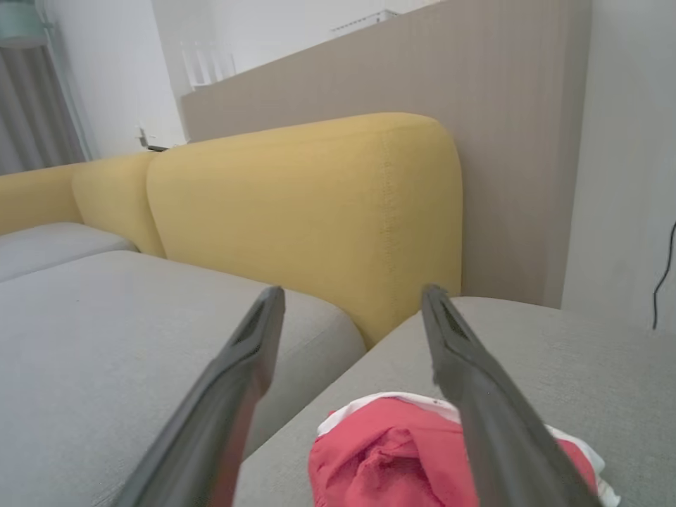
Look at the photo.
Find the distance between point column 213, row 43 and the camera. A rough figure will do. Estimated at 1658 mm.
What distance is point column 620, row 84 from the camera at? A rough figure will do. 792 mm, roughly.
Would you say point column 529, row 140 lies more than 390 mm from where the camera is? yes
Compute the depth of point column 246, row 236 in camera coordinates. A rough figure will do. Around 918 mm.
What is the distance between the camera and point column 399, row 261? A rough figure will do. About 648 mm.
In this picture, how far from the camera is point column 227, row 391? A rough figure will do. The camera is 68 mm from point column 227, row 391.
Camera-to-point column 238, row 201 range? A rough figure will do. Close to 900 mm.
